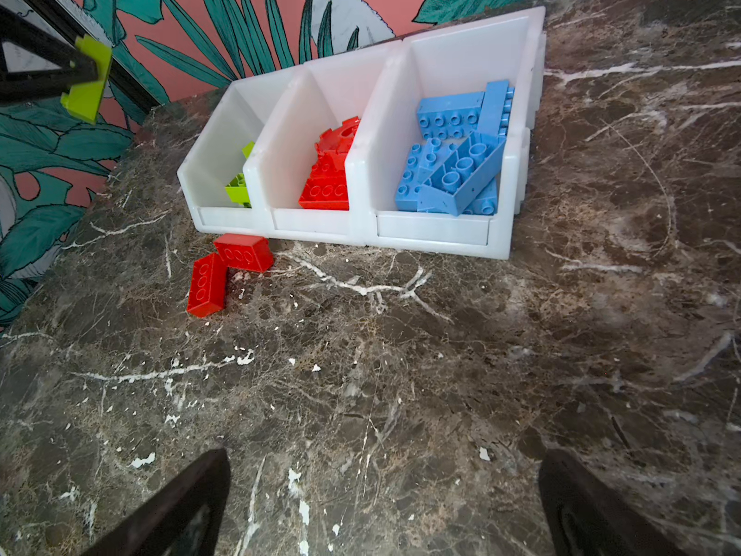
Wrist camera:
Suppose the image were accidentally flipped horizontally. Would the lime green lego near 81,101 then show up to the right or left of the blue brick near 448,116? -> Right.
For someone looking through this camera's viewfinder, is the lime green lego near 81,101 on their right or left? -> Left.
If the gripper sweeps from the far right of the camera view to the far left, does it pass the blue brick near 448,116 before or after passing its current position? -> Before.
